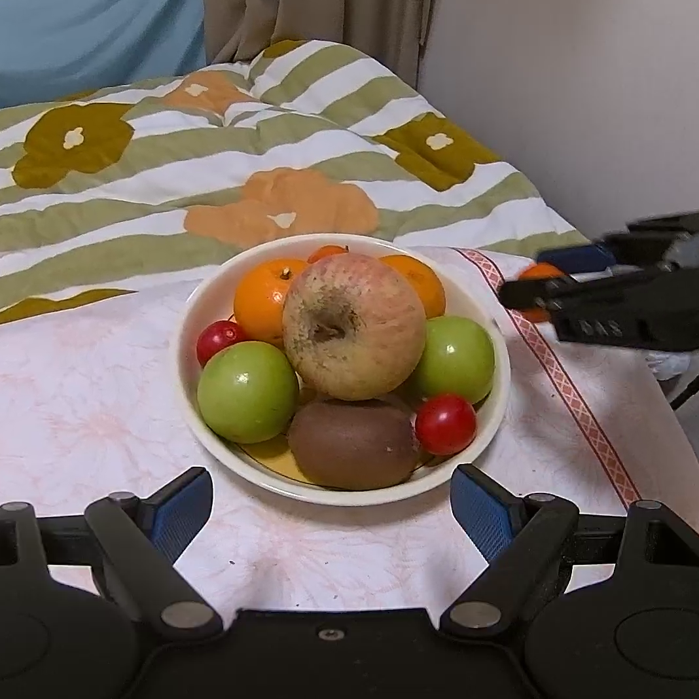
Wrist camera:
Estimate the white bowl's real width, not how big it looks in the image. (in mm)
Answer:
193 millimetres.
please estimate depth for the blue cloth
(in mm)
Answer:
885 millimetres.
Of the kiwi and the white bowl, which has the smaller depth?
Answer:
The kiwi.
